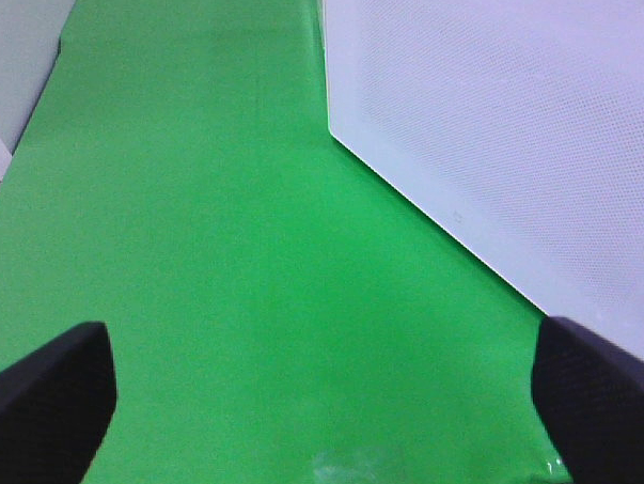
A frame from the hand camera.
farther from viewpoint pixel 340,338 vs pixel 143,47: pixel 143,47
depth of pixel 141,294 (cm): 45.0
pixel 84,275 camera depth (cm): 46.6
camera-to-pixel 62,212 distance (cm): 51.8
